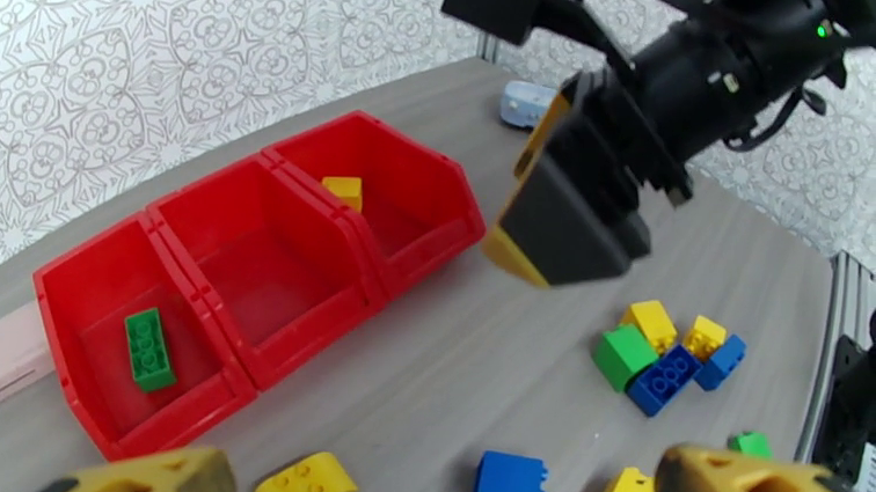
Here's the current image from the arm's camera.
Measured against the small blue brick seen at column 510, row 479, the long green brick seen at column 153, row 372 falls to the left in the image.
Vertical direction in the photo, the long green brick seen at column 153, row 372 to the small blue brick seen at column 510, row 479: down.
